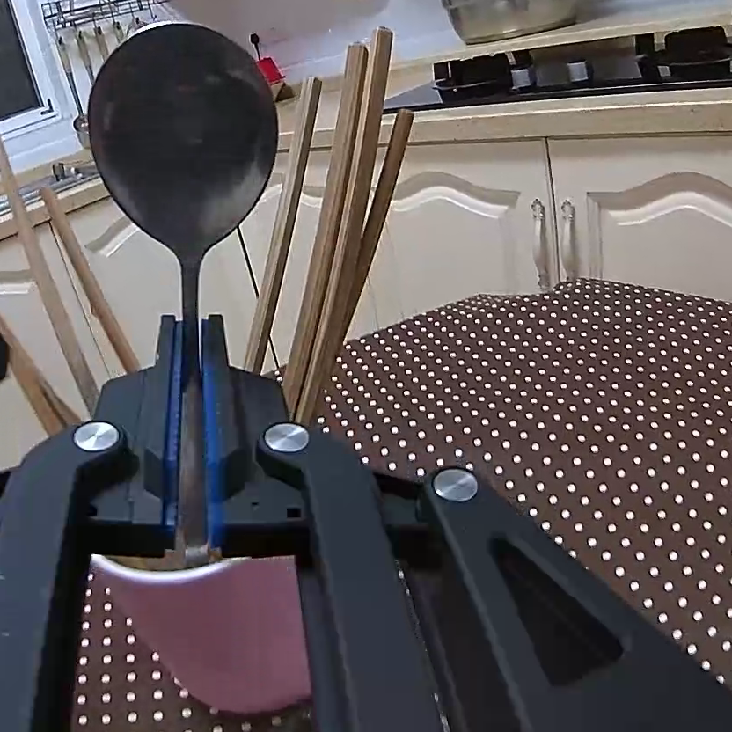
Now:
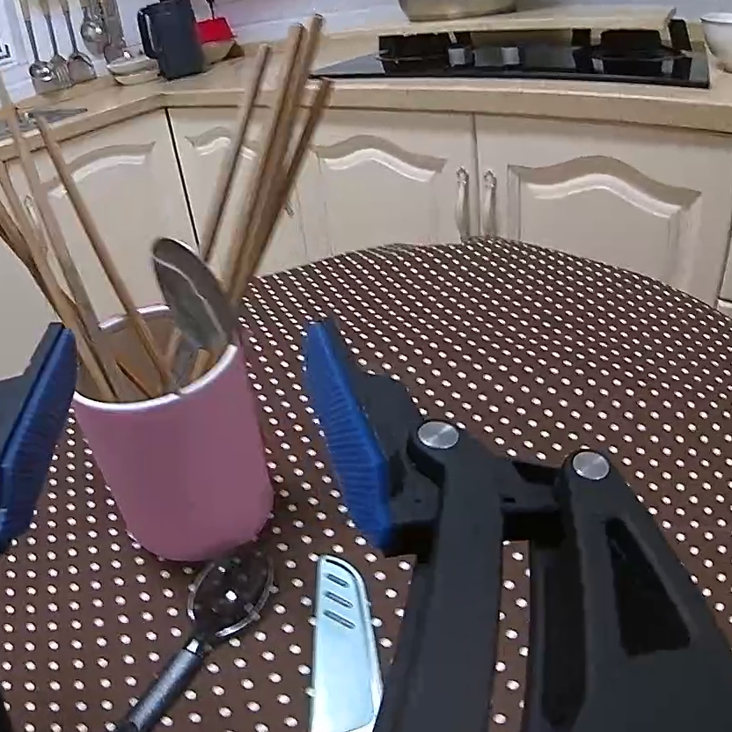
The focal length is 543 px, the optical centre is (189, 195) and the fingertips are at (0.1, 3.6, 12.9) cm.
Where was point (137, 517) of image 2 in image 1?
[184, 669]
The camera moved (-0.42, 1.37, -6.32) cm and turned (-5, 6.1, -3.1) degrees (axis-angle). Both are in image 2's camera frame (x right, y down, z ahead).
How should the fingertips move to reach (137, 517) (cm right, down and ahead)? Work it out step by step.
Match in image 1: (184, 669)
Lens distortion: too large to triangulate
Estimated depth ≈ 21.9 cm
Right of the camera ≈ -2.4 cm
Down from the camera ≈ 15.0 cm
Offset = (right, down, depth) − fingertips = (-2.4, 15.0, 21.9) − (0.1, 3.6, 12.9) = (-2.5, 11.4, 9.0) cm
Between the fingers? no
